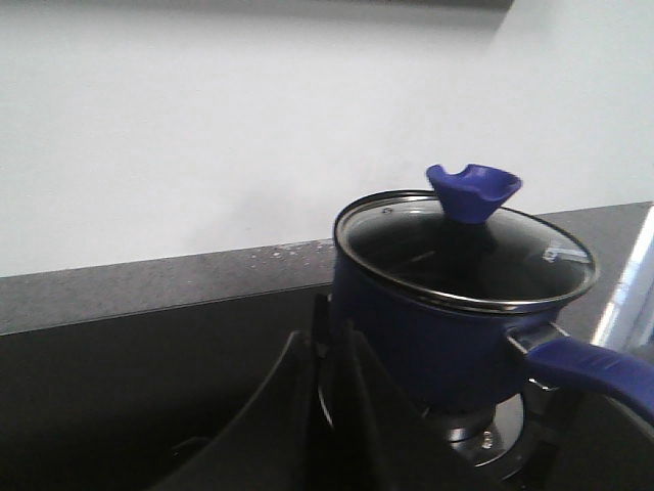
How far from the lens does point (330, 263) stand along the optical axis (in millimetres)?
587

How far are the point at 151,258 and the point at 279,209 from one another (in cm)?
15.3

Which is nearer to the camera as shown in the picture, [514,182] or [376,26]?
[514,182]

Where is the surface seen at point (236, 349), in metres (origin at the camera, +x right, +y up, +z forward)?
(-0.082, -0.111, 0.452)

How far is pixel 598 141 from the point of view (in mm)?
737

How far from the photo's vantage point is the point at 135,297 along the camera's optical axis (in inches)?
19.69

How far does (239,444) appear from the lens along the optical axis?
0.060 m

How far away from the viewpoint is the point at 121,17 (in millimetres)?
439

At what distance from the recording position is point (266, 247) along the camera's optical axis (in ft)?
1.995

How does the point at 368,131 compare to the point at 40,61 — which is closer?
the point at 40,61

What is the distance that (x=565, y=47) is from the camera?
24.88 inches

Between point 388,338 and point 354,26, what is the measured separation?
34.2 centimetres

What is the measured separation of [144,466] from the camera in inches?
13.57

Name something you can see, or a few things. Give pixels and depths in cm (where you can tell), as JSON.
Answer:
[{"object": "glass lid", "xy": [511, 270]}, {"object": "blue knob", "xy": [472, 193], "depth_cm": 30.0}, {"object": "pot", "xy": [429, 339], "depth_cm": 29.9}]

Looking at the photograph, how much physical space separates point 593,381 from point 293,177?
396 mm

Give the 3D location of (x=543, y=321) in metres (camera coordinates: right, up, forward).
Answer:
(0.124, -0.056, 0.293)

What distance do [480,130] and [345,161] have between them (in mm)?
188
